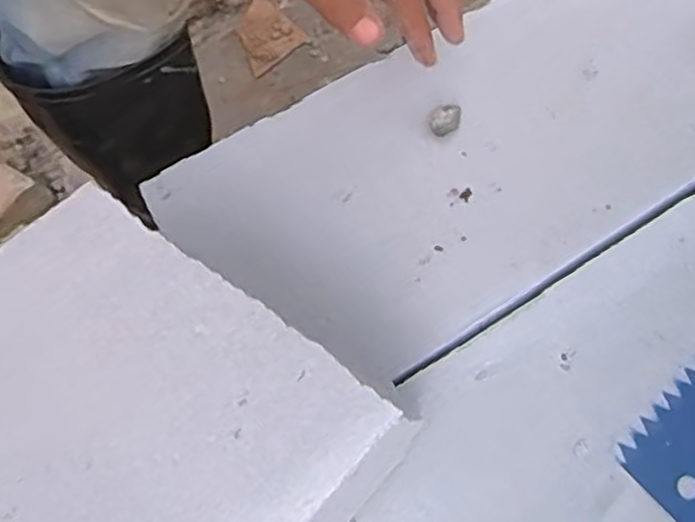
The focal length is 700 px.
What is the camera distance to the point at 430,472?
1.350 ft

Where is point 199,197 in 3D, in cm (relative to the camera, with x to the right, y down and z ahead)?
(-9.2, -4.4, 49.3)

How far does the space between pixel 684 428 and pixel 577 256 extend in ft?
0.40

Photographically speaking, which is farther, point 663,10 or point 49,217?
point 663,10

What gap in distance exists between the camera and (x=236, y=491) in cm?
32.7

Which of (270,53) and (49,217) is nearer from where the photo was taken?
(49,217)

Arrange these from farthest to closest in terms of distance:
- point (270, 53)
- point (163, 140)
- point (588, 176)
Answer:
point (270, 53) > point (163, 140) > point (588, 176)

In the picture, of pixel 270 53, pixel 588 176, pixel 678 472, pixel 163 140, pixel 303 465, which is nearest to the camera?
pixel 303 465

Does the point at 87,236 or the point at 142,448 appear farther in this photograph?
the point at 87,236

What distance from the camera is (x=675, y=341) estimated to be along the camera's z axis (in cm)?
40.3

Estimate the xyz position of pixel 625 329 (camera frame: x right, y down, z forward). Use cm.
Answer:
(17.0, 4.3, 41.3)

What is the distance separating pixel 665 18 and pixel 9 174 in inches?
43.87

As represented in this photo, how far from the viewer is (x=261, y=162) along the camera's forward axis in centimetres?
49.0

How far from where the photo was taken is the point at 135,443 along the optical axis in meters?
0.34

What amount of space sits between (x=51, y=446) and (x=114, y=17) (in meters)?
0.28

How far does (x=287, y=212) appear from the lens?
0.48 metres

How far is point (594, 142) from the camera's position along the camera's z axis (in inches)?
17.83

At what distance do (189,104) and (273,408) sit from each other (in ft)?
1.34

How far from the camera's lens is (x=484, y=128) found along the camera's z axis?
463 mm

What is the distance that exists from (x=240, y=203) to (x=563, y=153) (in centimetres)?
21.6

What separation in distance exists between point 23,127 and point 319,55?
516 mm

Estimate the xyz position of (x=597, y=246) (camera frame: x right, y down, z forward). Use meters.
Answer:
(0.163, -0.009, 0.438)

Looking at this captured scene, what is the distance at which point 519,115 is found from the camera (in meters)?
0.47
